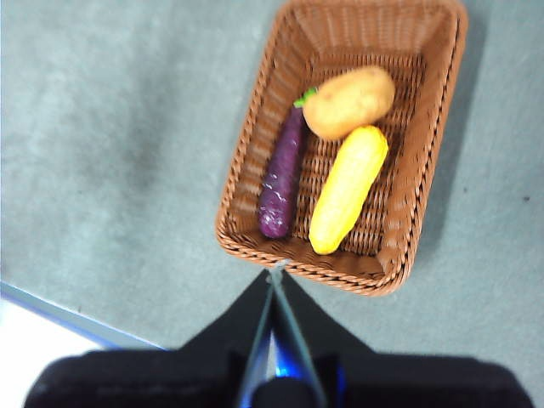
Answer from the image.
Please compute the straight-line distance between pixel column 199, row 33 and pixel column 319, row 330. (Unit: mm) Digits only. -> 521
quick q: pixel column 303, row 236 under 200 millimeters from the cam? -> No.
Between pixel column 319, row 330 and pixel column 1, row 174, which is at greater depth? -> pixel column 1, row 174
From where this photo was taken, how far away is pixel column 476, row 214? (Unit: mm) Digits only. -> 376
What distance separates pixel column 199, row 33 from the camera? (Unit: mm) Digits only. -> 524
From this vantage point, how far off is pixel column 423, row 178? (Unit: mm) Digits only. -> 338
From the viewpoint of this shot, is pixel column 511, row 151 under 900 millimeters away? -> Yes.
